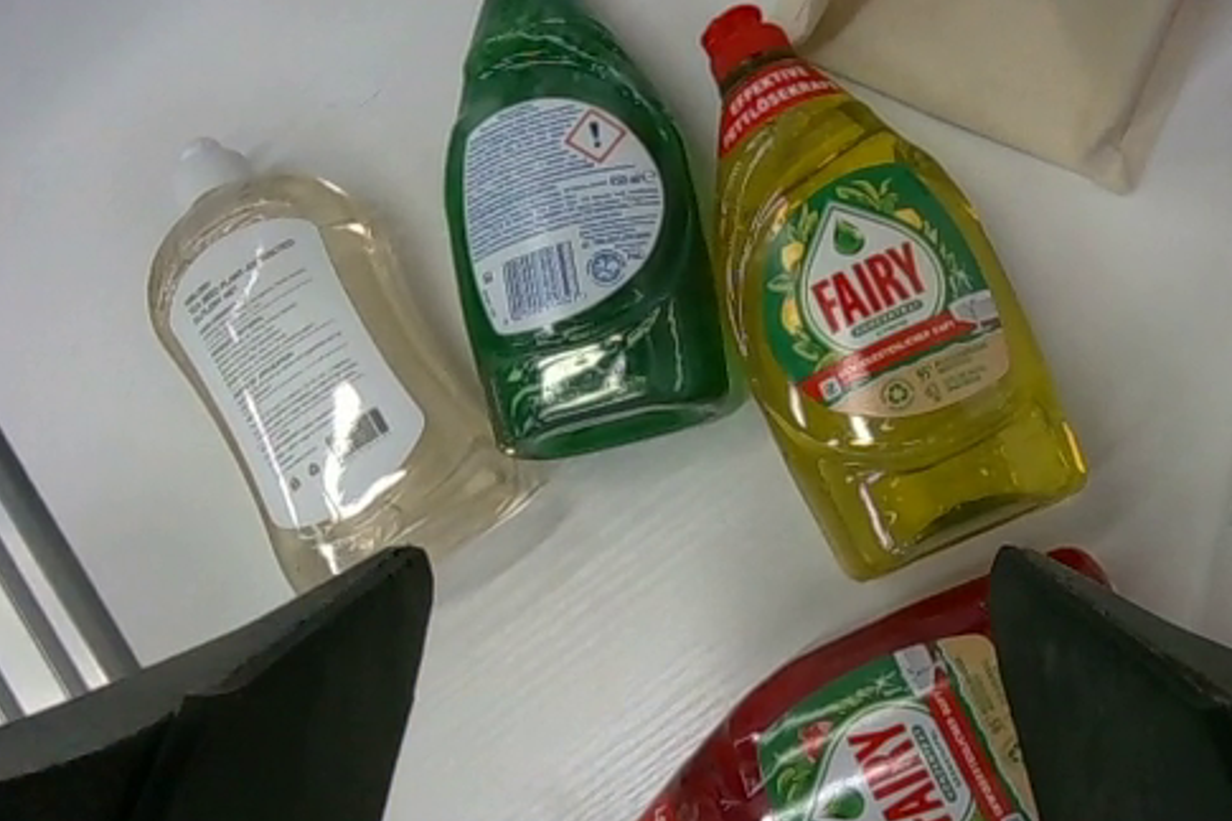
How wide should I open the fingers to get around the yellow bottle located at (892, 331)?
I'd say 9.1 centimetres.
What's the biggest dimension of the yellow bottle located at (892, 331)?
About 20.3 centimetres.
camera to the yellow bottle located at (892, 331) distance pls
Approximately 31.6 centimetres.
